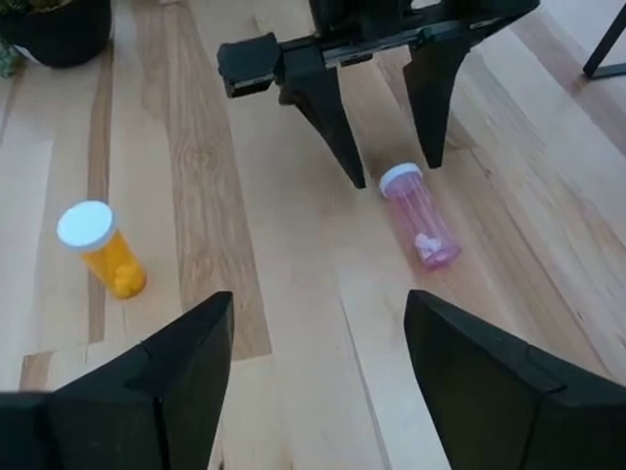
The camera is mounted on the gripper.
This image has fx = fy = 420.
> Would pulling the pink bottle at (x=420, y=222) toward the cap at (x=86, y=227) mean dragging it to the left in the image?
yes
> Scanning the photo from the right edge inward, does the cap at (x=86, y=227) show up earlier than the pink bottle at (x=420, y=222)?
no
